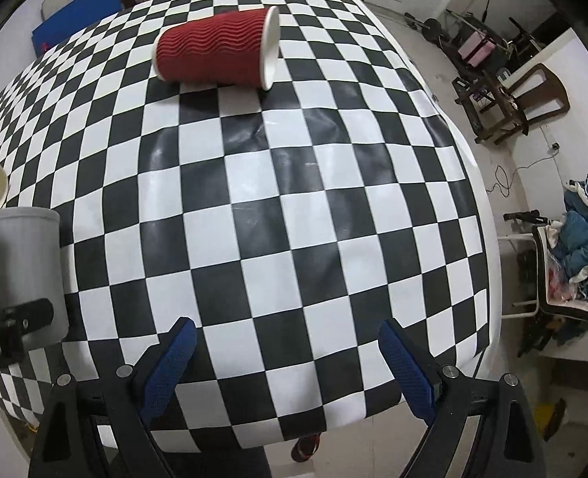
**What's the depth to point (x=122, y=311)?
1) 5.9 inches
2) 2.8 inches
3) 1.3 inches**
1) 5.9 inches

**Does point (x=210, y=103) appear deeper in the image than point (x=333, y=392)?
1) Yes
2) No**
1) Yes

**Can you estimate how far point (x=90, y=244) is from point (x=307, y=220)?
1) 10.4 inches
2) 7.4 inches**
2) 7.4 inches

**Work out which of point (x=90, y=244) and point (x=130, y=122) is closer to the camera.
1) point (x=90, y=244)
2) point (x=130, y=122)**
1) point (x=90, y=244)

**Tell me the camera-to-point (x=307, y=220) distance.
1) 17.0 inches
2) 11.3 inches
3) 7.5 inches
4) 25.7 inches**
3) 7.5 inches

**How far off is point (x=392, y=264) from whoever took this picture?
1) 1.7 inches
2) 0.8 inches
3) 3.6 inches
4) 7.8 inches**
4) 7.8 inches

